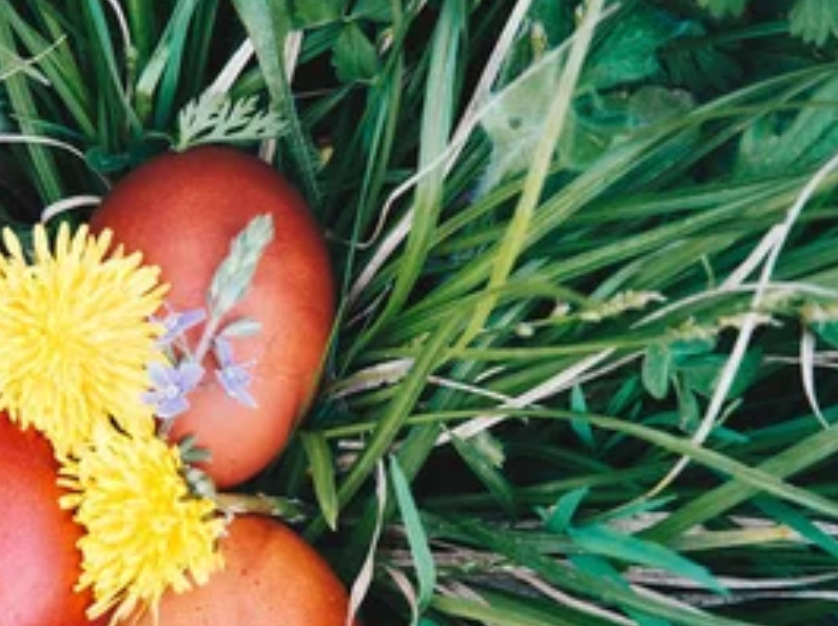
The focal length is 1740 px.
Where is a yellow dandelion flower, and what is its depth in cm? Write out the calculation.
Position in the image: (61, 333)
Edges: (11, 232), (105, 425)
Size in pixels = sqrt((105 - 11)**2 + (425 - 232)**2) = 215 px
Physical size ~ 3.3 cm
Distance from the camera = focal length * physical size / size in pixels = 1740 * 3.3 / 215 = 26.7 cm
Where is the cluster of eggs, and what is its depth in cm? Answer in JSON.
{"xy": [4, 542], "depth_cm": 26.8}
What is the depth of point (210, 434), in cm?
28.0
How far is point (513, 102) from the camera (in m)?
0.289
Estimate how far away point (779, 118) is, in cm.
29.1
